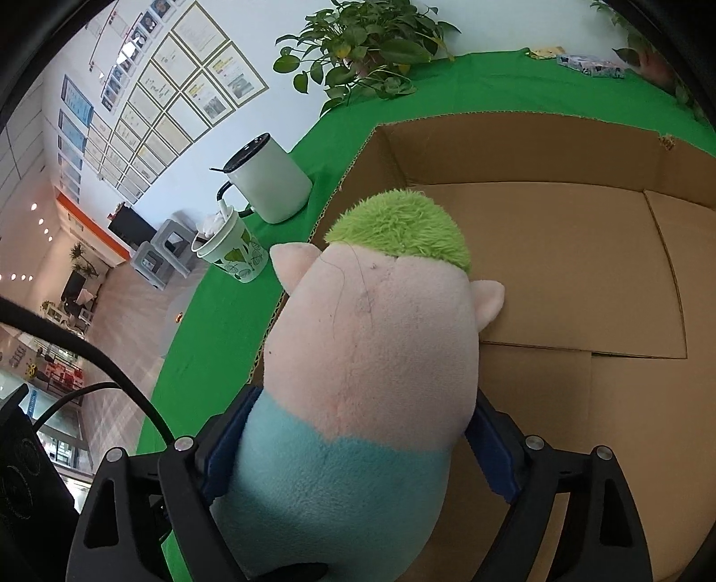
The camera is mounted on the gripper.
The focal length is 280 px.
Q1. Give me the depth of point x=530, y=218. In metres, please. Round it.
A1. 0.19 metres

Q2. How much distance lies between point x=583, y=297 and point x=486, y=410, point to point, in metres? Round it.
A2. 0.13 metres

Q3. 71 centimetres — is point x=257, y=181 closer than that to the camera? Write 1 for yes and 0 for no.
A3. 1

